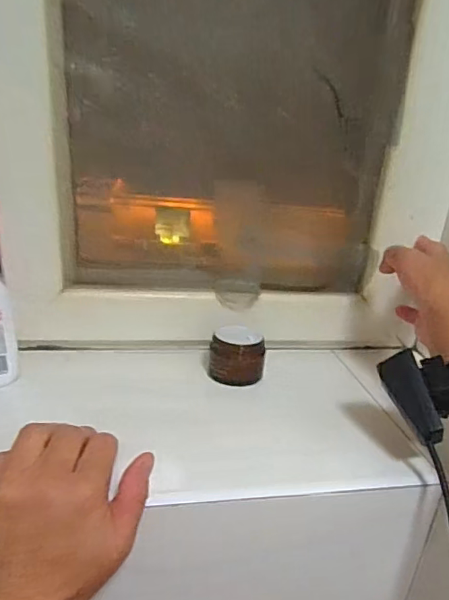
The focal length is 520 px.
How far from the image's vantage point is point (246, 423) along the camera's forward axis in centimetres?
56.0

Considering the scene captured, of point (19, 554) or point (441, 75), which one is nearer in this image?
point (19, 554)

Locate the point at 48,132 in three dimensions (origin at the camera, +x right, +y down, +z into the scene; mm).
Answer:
(-145, -132, 483)

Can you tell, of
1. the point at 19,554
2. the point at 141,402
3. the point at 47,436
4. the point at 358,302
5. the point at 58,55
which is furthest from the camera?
the point at 358,302

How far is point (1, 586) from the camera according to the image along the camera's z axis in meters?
0.28

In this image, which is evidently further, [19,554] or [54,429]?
[54,429]

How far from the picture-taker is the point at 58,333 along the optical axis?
1.698 feet

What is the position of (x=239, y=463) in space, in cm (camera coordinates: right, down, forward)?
(1.7, 18.1, 54.9)

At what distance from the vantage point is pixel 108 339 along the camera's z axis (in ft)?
1.76

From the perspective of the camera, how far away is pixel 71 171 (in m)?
0.50

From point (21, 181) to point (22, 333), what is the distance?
0.13 meters

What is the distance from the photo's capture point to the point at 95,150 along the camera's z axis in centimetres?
51.2

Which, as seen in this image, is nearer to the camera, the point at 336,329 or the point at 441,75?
the point at 441,75

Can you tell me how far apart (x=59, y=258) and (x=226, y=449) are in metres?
0.25

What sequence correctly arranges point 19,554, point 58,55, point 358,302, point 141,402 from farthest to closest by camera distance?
1. point 358,302
2. point 141,402
3. point 58,55
4. point 19,554

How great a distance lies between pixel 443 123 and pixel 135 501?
1.509 feet

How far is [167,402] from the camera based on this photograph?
53.5cm

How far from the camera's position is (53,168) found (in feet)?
1.62

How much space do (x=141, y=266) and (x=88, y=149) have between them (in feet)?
0.38

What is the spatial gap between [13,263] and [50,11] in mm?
198

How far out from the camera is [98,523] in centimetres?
30.9

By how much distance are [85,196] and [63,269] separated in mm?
70

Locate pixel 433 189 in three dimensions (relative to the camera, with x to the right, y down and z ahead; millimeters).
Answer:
(218, -108, 565)
